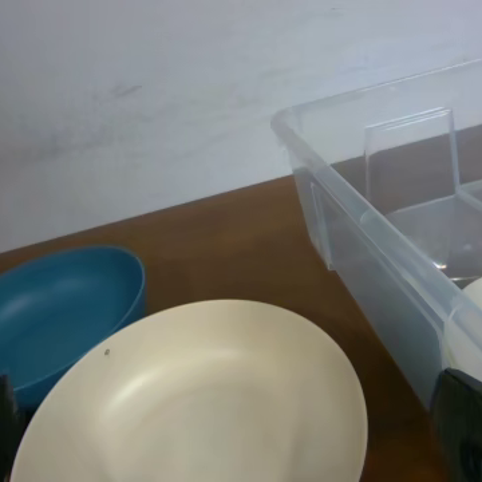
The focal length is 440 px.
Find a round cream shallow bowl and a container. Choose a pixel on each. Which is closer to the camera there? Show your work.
Round cream shallow bowl: pixel (214, 396), depth ≈ 31.3 cm
Container: pixel (470, 158), depth ≈ 46.3 cm
Compare the depths: 31.3 < 46.3
Closer: round cream shallow bowl
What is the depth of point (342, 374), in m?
0.25
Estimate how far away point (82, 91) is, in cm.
53.4
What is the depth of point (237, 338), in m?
0.32
